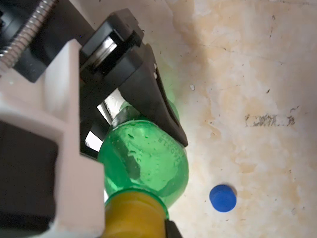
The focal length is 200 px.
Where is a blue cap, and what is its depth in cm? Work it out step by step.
Position in the image: (223, 198)
Endpoints: (209, 198), (236, 198)
Size in the image = 236 - 209 = 27 px
Actual size ≈ 3.5 cm
Distance from the camera = focal length * actual size / size in the image = 200 * 3.5 / 27 = 25.9 cm
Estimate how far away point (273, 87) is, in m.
0.233
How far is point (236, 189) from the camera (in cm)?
27.1
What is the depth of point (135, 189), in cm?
9.3
